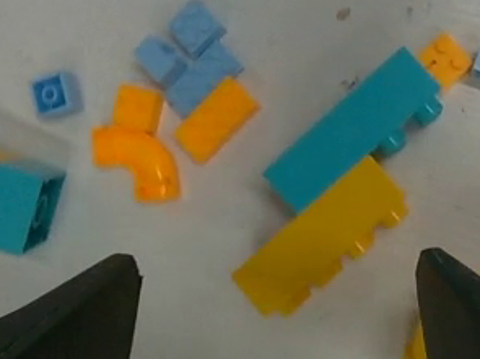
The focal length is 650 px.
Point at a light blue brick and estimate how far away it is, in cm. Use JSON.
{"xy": [399, 91], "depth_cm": 20.9}
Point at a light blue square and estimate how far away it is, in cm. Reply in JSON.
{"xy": [56, 91], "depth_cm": 25.5}
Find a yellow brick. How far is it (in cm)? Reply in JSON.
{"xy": [225, 111], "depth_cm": 24.5}
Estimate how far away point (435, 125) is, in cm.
23.7
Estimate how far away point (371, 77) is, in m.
0.211
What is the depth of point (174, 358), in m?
0.258
